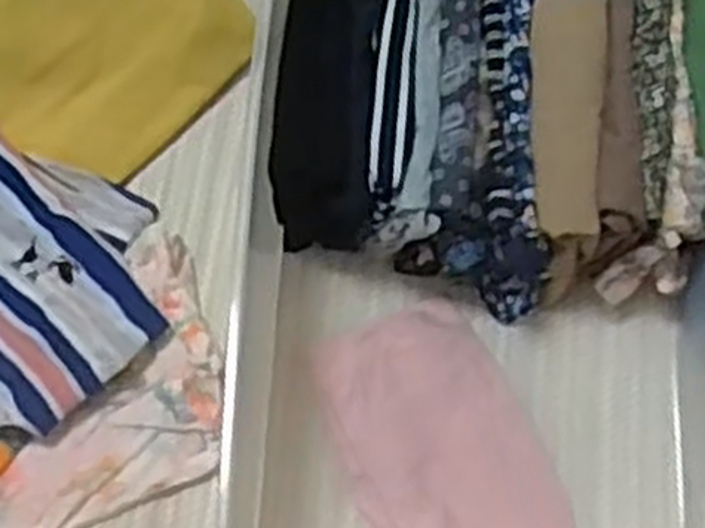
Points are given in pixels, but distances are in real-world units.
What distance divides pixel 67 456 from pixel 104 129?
26.2 centimetres

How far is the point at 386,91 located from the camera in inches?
33.66

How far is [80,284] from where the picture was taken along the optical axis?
86.8 centimetres

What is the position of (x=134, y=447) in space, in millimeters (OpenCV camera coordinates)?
(-164, 137, 867)

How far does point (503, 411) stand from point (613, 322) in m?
0.12

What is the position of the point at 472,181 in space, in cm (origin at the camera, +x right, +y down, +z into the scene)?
(8.8, -6.0, 84.5)

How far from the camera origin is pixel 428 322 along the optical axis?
919mm

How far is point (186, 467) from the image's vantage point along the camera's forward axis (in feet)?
2.86

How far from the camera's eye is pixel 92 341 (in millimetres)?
847

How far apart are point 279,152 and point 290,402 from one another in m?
0.19

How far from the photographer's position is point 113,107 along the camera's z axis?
3.054 feet

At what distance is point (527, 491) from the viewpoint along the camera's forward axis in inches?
34.33

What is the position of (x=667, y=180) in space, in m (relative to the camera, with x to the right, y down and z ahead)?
(0.230, -0.061, 0.849)

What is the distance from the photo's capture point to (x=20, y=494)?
853mm

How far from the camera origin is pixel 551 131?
85.1cm

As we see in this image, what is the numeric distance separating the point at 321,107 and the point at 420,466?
0.28 meters

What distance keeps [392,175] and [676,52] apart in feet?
0.77

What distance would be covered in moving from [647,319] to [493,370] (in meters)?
0.13
